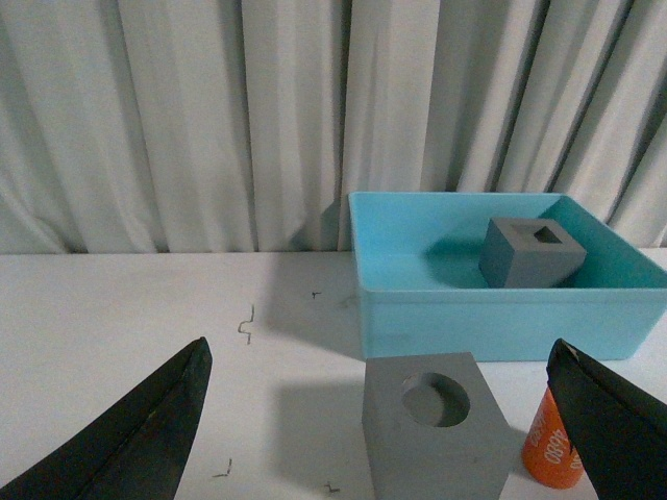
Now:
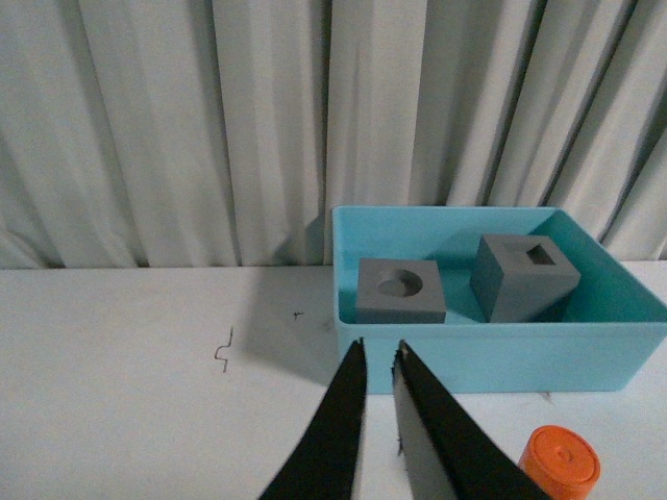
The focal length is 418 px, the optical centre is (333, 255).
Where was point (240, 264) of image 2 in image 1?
[257, 249]
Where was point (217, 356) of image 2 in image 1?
[240, 330]
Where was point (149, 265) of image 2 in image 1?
[169, 250]
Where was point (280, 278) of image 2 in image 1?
[297, 263]
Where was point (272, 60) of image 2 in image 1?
[295, 51]
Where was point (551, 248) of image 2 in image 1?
[558, 230]
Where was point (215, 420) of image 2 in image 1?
[242, 386]
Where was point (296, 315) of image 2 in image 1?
[314, 294]
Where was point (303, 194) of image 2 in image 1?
[320, 180]
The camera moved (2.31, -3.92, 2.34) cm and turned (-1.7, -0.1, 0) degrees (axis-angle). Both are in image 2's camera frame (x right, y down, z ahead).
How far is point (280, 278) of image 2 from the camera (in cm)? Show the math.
Match in image 1: (297, 263)
Lens distortion: small
Corrected for the turn = (297, 263) rotated by (1.7, 0.1, 0) degrees = (298, 251)
Shift in y = 251 − 278 = -27 px
Pixels from centre = 251 − 255 = -4 px
Depth = (focal length × move down − pixels from centre × move ahead) / shift = (418 × (-3.92) − (-4) × 2.34) / (-27) = (-1638.56 − (-9.36)) / (-27) = -1629.2 / (-27) = 60.3 cm
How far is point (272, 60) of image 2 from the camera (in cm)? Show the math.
Match in image 1: (295, 51)
Lens distortion: small
Corrected for the turn = (295, 51) rotated by (1.7, 0.1, 0) degrees = (295, 35)
Shift in y = 35 − 60 = -25 px
Pixels from centre = 35 − 255 = -220 px
Depth = (focal length × move down − pixels from centre × move ahead) / shift = (418 × (-3.92) − (-220) × 2.34) / (-25) = (-1638.56 − (-514.8)) / (-25) = -1123.76 / (-25) = 45.0 cm
